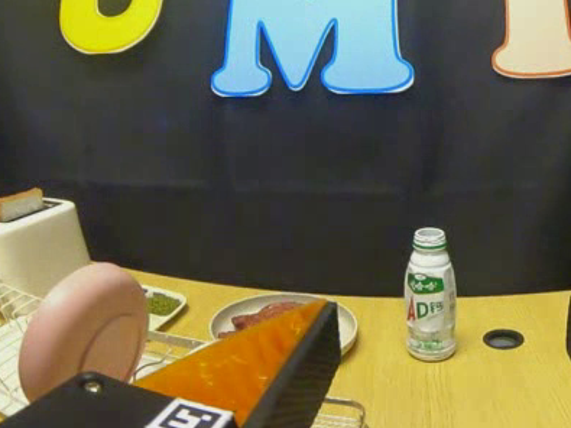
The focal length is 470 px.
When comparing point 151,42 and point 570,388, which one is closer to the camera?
point 570,388

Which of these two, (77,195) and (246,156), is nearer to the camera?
(246,156)

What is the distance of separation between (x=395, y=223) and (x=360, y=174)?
0.106 meters

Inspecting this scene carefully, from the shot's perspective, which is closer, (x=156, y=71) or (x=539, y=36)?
(x=539, y=36)

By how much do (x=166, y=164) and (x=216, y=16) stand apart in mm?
302

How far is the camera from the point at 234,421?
9.3cm

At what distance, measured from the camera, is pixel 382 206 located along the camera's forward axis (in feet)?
2.441

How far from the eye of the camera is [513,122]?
64.6 cm

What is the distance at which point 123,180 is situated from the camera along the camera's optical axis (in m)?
0.877

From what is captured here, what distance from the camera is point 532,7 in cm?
58.4

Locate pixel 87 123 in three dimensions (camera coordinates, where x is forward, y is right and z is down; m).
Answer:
(0.873, -0.405, -0.172)

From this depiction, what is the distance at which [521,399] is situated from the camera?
1.445 feet

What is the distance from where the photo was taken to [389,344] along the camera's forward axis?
61.6cm

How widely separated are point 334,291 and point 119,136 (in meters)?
0.500

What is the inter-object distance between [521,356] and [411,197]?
0.329 meters

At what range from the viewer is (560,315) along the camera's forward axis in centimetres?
61.2

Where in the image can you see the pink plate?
(83,330)

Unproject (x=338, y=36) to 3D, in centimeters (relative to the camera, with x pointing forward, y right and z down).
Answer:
(68.8, 7.3, -31.3)
